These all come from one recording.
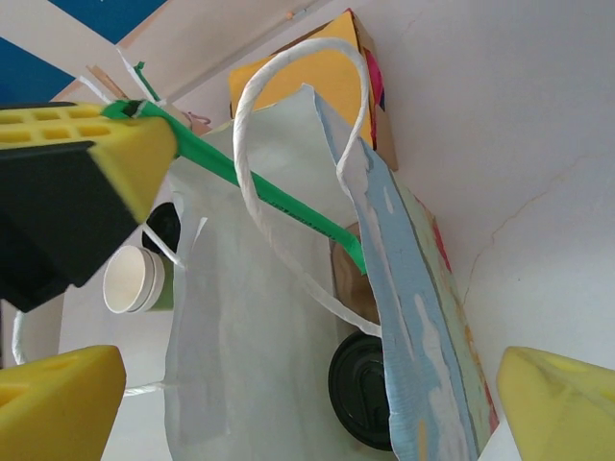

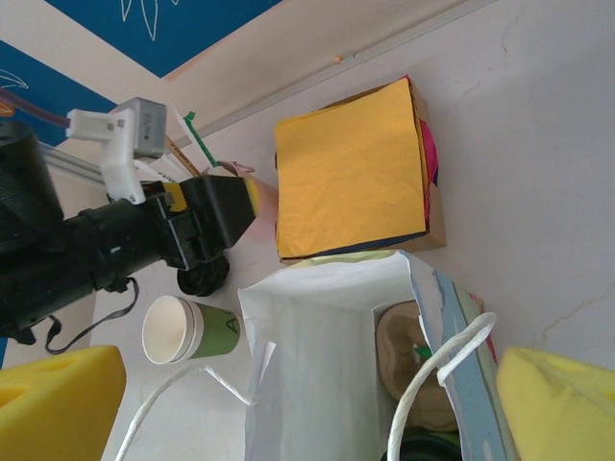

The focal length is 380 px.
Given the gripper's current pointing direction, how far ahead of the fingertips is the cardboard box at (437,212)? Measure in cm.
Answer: 32.7 centimeters.
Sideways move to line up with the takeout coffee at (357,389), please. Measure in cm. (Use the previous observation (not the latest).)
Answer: 3.7 centimeters right.
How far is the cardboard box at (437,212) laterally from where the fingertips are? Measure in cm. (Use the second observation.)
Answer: 14.6 centimeters right.
